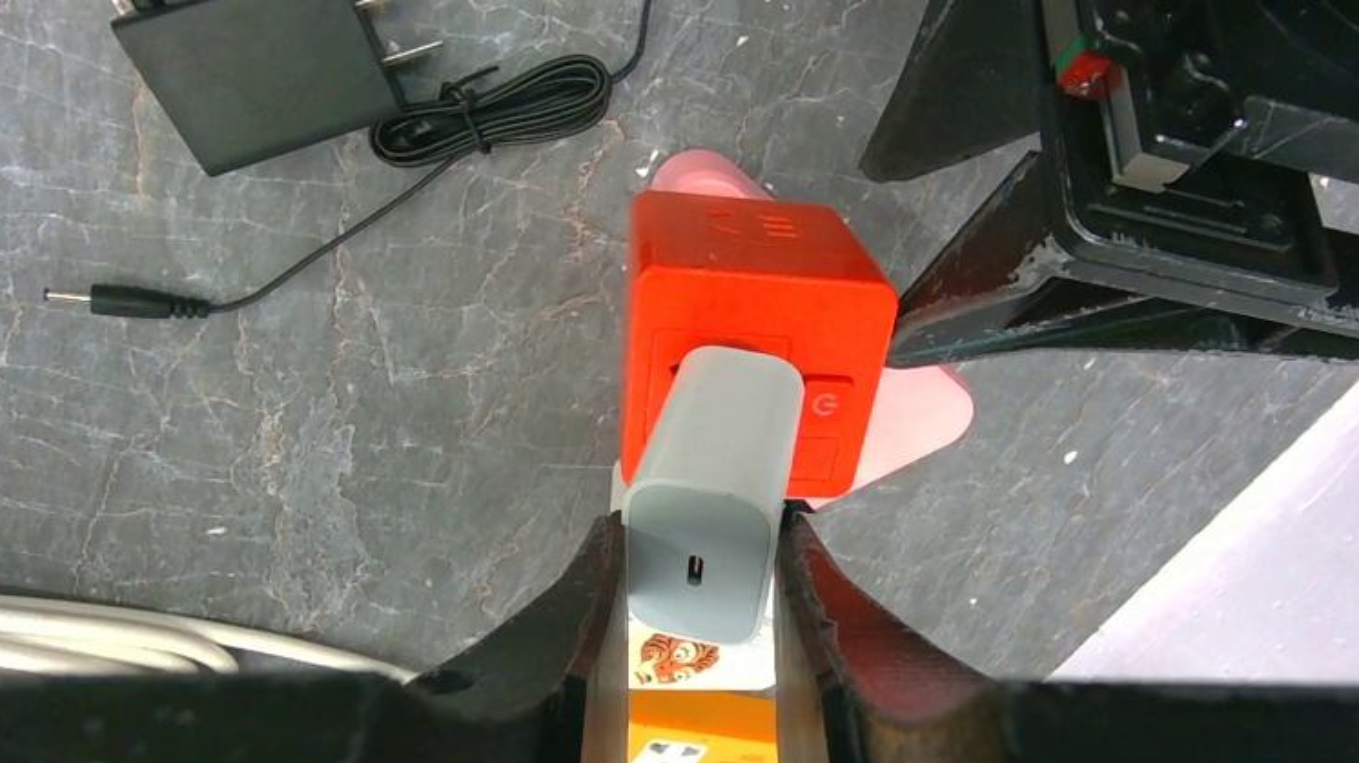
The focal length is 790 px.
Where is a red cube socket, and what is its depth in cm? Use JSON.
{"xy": [755, 274], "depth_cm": 16.9}
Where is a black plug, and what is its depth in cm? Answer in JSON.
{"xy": [266, 71], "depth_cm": 17.6}
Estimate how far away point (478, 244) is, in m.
0.238
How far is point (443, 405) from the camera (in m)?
0.265
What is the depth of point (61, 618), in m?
0.246
